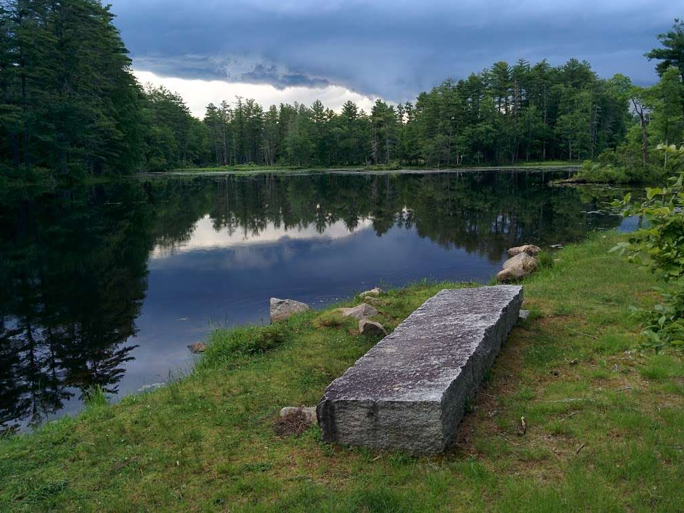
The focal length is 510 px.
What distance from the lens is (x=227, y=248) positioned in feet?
80.1

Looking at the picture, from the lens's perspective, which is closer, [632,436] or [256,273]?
[632,436]

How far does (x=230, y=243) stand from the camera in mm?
25481

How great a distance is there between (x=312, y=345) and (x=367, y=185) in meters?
50.9

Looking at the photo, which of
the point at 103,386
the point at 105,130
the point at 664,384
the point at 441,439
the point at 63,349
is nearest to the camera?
the point at 441,439

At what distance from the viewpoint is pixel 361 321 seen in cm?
1015

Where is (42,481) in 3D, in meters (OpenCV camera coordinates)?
(-3.17, 2.39, 5.45)

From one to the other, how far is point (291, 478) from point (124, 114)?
7248 centimetres

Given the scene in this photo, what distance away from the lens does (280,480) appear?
5128 mm

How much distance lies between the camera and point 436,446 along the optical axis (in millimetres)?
5247

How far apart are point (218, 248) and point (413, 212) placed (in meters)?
15.2

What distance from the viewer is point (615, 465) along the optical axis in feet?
16.3

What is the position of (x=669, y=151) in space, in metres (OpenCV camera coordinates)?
(2.44, -0.78, 3.84)

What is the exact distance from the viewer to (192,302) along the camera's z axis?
15.8 m

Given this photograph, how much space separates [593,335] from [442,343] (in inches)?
145

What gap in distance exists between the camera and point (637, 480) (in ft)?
15.5

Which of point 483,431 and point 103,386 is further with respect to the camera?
point 103,386

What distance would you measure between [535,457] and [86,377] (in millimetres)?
8859

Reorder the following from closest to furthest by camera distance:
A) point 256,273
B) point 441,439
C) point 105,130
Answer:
point 441,439, point 256,273, point 105,130

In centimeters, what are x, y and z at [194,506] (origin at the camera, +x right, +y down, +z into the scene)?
(-139, 235, 483)

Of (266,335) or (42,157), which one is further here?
(42,157)

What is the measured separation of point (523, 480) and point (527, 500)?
0.33 metres

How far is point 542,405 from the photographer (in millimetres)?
6302
